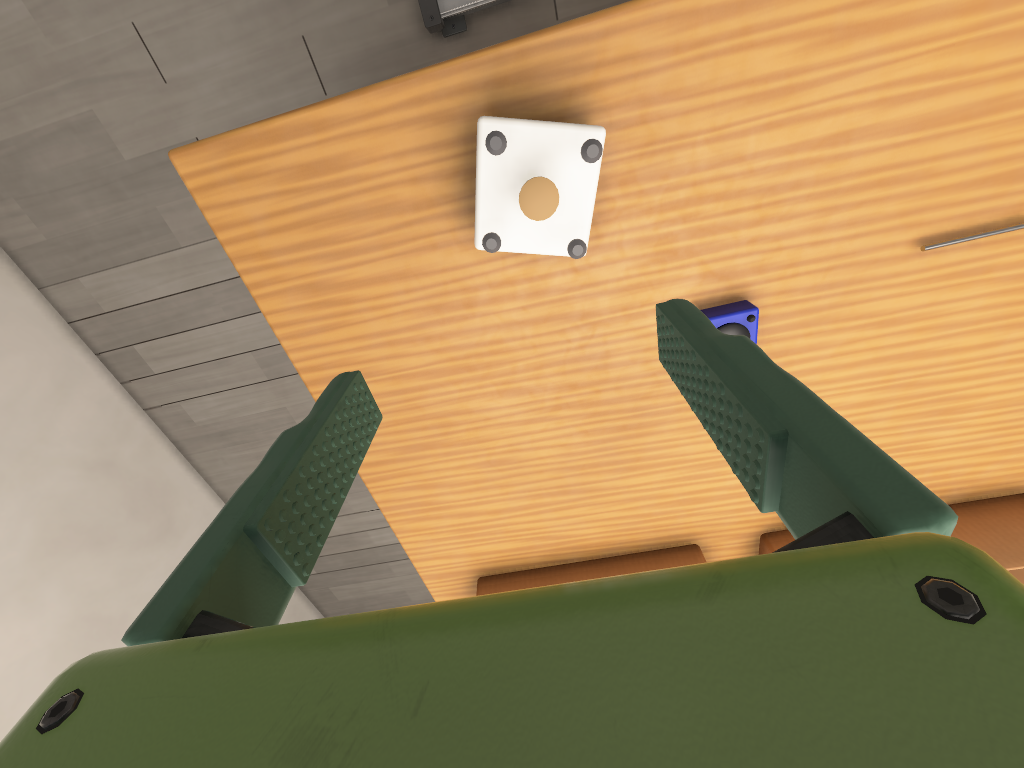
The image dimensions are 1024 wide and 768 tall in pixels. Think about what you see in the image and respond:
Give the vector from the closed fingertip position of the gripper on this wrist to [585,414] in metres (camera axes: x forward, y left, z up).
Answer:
(0.503, -0.118, -0.055)

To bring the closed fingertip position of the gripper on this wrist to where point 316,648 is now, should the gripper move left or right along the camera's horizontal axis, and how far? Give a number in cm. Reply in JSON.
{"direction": "left", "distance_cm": 2.1}

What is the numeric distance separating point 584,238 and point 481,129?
141 mm

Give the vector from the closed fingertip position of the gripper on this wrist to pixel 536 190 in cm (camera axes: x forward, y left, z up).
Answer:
(20.9, -2.3, 16.1)

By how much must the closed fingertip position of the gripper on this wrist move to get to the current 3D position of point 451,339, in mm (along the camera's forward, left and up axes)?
(436, 85, 57)

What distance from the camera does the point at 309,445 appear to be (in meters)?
0.111

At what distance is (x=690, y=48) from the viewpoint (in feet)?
1.359

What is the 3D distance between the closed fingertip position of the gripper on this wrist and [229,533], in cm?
9.2

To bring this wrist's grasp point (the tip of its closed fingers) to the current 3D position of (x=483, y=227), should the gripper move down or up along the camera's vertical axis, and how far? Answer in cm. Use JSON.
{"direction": "up", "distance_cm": 15.3}

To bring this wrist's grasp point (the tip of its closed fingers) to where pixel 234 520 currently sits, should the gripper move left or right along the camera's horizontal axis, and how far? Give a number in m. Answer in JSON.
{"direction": "left", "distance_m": 0.059}

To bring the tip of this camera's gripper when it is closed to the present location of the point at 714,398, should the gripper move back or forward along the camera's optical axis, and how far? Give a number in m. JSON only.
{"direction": "back", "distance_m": 0.048}

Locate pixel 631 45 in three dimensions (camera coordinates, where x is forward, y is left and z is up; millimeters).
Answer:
(413, -121, 342)

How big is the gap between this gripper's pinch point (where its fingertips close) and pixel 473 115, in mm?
414

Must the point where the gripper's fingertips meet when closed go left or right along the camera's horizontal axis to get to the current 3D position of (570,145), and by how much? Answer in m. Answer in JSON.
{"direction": "right", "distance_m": 0.056}

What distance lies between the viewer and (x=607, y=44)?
412mm

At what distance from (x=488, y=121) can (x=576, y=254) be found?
14.4cm

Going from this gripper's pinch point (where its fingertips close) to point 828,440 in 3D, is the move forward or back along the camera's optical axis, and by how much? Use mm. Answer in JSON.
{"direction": "back", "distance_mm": 77}

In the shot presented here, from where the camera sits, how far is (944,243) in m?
0.497

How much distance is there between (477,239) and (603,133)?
0.153 metres

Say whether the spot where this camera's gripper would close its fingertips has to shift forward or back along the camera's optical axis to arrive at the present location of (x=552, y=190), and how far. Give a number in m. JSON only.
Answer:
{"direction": "forward", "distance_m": 0.209}
